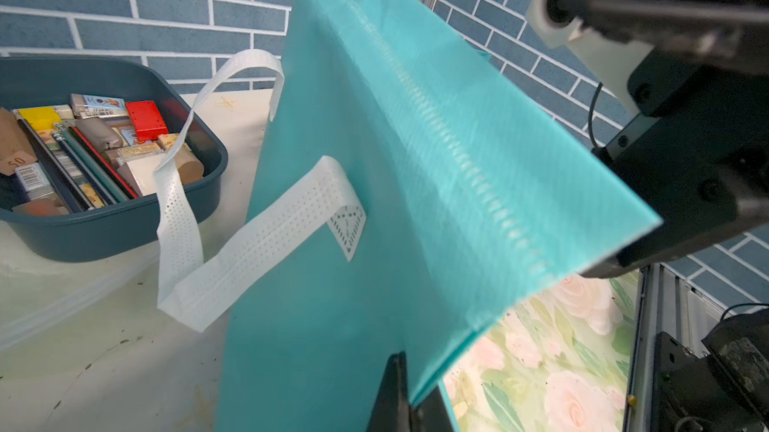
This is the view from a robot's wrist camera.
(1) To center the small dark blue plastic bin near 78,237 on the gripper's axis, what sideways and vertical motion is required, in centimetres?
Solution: 25.6 centimetres left, 4.3 centimetres down
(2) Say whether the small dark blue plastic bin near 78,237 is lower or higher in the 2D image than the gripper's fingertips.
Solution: higher
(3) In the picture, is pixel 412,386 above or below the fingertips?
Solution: below
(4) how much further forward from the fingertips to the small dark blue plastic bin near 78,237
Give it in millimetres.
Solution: 127 millimetres
